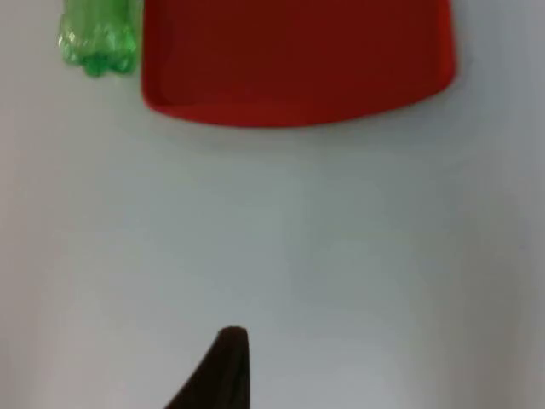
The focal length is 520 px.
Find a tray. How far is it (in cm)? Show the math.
Location: (297, 59)
Endpoints: (142, 63), (456, 63)
Size in pixels = 456 - 142 = 314 px
Real size ≈ 25.3 cm
Depth = focal length * real size / size in pixels = 520 * 25.3 / 314 = 41.9 cm
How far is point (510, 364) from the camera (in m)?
0.35
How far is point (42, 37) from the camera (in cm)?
48.2
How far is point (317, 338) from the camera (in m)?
0.38
